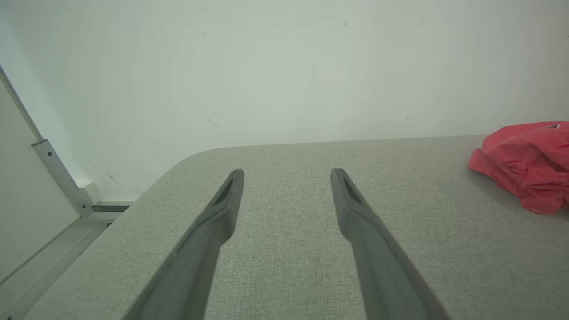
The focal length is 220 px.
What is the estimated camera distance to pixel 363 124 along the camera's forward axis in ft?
2.08

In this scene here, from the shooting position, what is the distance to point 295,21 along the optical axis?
530 millimetres

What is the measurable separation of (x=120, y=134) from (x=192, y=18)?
455 millimetres

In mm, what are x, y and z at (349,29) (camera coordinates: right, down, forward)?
(162, -349, 528)

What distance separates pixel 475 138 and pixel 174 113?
30.86 inches

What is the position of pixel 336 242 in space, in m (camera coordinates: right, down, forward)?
(0.059, 0.082, 0.242)

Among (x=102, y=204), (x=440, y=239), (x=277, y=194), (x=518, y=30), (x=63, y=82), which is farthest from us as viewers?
(x=102, y=204)

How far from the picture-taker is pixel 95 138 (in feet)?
2.41

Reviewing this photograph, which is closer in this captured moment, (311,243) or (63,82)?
(311,243)

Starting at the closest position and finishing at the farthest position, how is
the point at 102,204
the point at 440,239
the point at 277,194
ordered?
1. the point at 440,239
2. the point at 277,194
3. the point at 102,204

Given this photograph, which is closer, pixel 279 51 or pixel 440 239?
pixel 440 239

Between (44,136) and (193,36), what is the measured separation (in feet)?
2.29

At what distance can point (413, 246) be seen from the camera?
228 millimetres

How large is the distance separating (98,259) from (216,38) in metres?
0.55

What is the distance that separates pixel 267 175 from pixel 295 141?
326mm

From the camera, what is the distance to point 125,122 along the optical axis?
697 millimetres

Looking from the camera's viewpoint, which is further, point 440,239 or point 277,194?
point 277,194

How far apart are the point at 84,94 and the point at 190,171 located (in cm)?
55.0

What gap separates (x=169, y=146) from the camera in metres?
0.72

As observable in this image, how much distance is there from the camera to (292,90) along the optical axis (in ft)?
1.99

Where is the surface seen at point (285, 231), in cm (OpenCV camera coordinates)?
(0.2, 7.6, 26.3)

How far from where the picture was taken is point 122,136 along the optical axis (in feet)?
2.37

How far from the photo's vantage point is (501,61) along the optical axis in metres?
0.52
